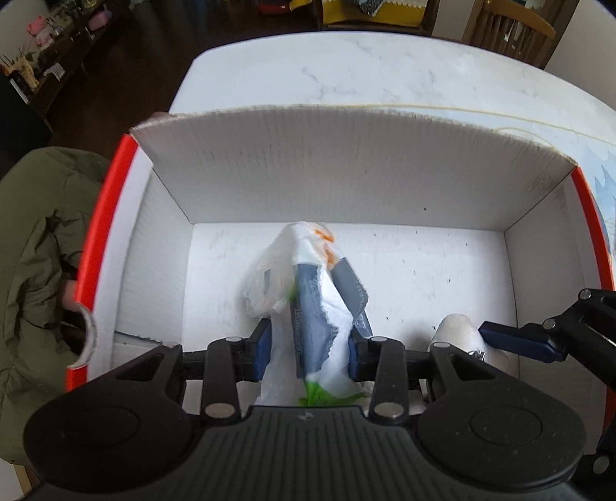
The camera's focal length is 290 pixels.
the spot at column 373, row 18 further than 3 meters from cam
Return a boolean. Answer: False
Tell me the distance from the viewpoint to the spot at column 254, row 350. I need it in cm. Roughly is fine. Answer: Maybe 10 centimeters.
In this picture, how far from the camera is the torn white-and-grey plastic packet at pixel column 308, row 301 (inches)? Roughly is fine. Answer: Somewhere near 4 inches.
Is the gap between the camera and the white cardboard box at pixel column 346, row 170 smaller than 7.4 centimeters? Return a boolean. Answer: False
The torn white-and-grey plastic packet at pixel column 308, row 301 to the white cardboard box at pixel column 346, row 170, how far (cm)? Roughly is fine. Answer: Around 9 centimeters.
